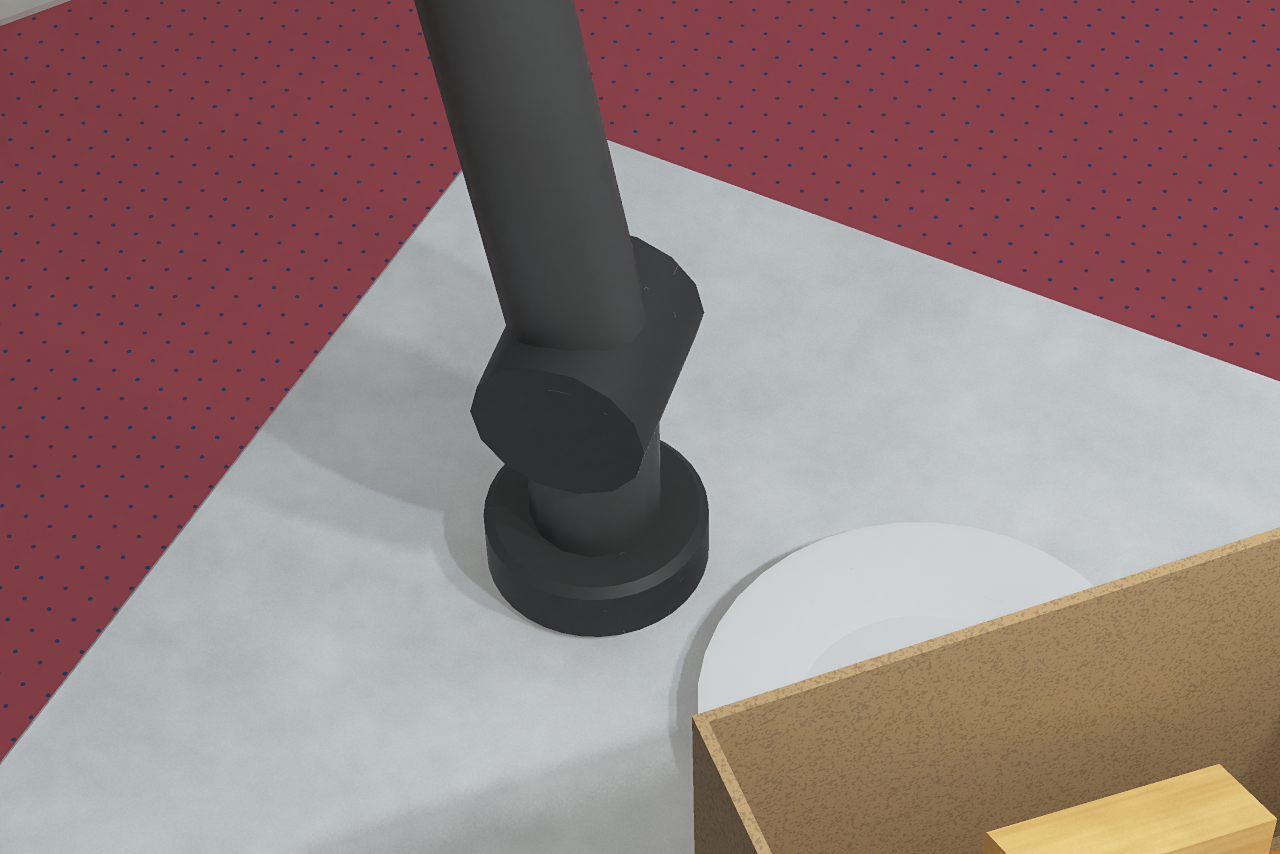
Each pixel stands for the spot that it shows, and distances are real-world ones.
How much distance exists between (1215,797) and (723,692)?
25.7cm

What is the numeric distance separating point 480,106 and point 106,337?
1.596 m

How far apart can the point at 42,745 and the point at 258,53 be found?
5.442ft

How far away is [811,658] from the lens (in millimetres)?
1550

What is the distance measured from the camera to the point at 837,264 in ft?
5.618

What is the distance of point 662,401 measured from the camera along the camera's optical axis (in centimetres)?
147.7

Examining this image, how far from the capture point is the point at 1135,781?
4.619 ft

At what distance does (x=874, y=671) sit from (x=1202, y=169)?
1794mm

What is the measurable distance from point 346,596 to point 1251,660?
1.417 ft

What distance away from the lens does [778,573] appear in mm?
1565

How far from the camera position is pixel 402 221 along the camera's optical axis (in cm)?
298.2

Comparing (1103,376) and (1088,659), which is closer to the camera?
(1088,659)

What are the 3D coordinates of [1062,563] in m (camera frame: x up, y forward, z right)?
(-0.061, 1.565, 0.190)

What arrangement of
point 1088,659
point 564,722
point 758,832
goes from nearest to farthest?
point 758,832 < point 1088,659 < point 564,722

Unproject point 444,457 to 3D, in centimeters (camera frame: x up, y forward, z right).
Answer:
(-1.4, 163.7, -9.2)

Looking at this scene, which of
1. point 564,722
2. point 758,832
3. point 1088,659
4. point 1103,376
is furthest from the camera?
point 1103,376

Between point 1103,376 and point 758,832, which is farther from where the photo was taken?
point 1103,376

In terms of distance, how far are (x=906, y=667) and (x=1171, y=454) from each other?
38.2 cm

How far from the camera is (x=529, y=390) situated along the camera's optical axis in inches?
57.30

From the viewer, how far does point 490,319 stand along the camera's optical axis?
1.694 metres

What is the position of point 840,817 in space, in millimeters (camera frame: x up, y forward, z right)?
(-151, 1346, 78)

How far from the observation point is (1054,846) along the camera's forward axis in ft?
4.322

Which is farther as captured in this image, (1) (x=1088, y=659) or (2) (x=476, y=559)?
(2) (x=476, y=559)
